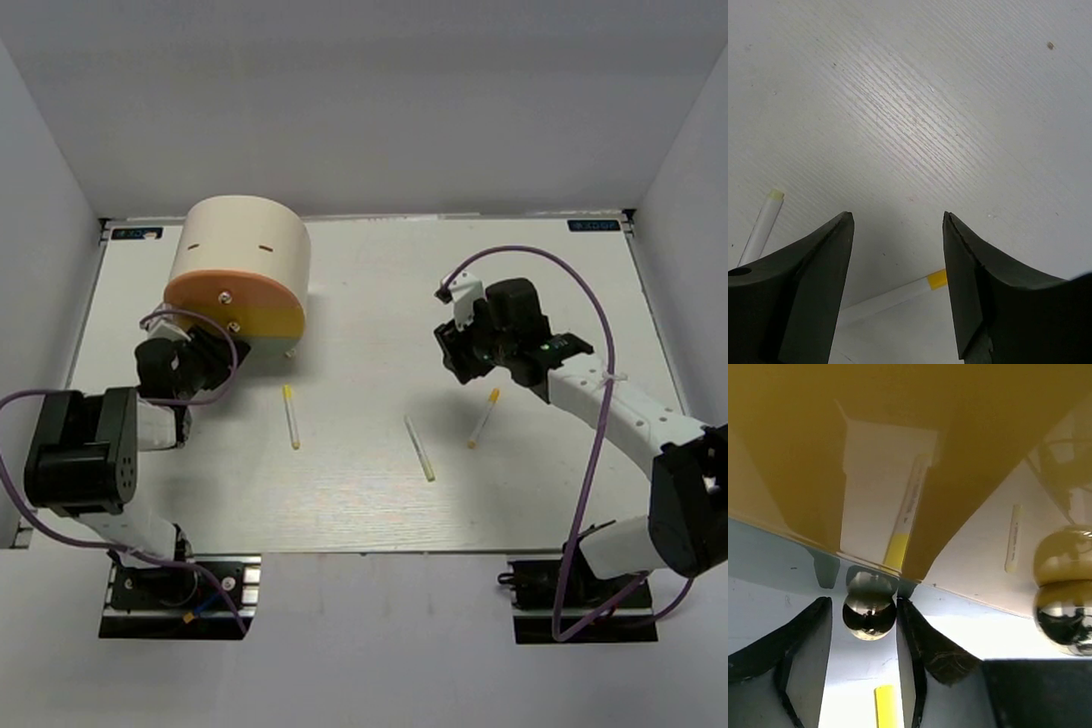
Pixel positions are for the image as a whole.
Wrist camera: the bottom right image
> how much do we shift the wrist sideways to center the fingers on the small shiny knob seen at x=869, y=607
[centimetres] Just the number. Use signs: + is left.
-0.3
> Give me the range from the camera to the small shiny knob seen at x=869, y=607. [centimetres] Just the number.
13.9
